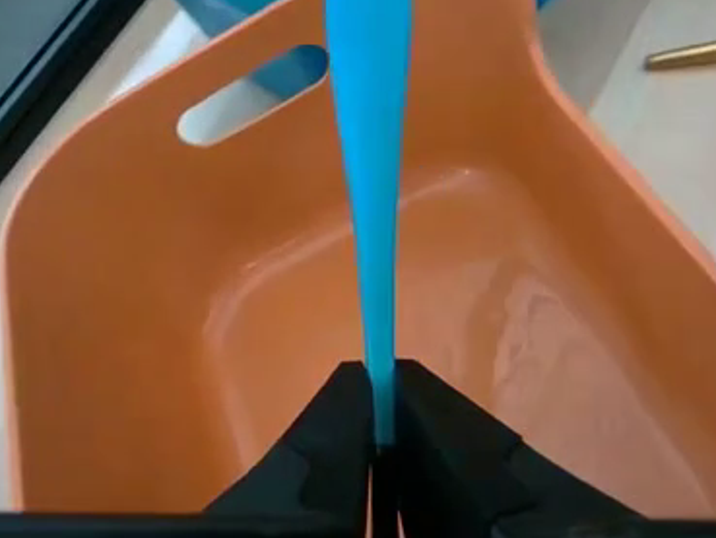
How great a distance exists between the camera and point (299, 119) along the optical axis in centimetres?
18.4

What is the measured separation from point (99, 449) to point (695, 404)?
0.481 feet

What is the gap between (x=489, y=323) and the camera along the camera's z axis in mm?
188

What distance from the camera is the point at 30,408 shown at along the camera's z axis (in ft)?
0.464

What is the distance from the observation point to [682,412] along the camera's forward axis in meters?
0.159

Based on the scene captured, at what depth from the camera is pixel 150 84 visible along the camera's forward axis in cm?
16.5

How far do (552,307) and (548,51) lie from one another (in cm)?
10.2

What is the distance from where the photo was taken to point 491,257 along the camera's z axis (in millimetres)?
196

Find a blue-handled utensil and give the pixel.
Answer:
(367, 154)

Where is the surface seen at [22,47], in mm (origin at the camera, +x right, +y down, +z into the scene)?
(-1070, -705, 1928)

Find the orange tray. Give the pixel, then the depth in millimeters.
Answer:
(138, 290), 196 millimeters

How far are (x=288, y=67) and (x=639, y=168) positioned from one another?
0.386 ft

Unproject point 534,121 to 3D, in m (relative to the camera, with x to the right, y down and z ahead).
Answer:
(0.044, -0.037, 0.163)

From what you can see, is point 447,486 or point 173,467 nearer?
point 447,486

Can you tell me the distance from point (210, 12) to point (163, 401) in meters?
0.134

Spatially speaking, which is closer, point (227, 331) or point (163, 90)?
point (163, 90)

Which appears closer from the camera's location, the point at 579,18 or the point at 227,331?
the point at 227,331

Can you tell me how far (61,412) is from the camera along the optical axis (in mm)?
150

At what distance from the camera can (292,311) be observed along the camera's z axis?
20.9cm
